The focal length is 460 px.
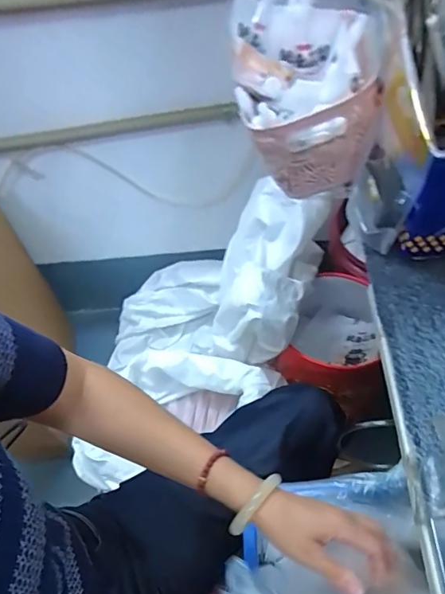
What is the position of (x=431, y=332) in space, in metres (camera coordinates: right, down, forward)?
(0.232, 0.048, 0.507)

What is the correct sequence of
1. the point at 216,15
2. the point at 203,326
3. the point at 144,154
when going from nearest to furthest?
the point at 216,15
the point at 144,154
the point at 203,326

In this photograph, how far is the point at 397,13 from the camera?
0.577 meters

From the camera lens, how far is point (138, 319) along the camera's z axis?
1363mm

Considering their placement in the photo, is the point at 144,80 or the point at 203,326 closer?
the point at 144,80

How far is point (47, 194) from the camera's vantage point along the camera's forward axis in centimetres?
125.7

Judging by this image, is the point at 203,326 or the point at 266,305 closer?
the point at 266,305

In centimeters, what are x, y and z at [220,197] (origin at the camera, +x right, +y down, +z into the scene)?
(0.3, -19.8, 126.0)

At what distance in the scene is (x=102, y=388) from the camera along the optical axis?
433 mm

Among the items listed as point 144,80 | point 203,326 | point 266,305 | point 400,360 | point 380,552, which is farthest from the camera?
point 203,326

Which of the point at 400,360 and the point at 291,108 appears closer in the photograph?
the point at 400,360

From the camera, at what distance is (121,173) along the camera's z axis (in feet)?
4.003

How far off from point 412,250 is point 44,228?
39.42 inches

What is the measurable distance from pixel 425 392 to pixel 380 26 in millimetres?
424

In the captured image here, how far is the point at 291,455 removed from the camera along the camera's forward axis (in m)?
0.589

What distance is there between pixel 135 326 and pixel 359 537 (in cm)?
107.4

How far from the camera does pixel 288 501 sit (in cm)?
38.1

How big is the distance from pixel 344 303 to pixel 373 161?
553 millimetres

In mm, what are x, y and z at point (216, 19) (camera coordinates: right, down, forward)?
(0, -415, 959)

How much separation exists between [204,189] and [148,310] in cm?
34.4

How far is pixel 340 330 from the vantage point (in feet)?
3.535

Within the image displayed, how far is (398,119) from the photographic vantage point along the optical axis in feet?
1.864

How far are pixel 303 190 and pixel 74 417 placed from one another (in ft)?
1.423
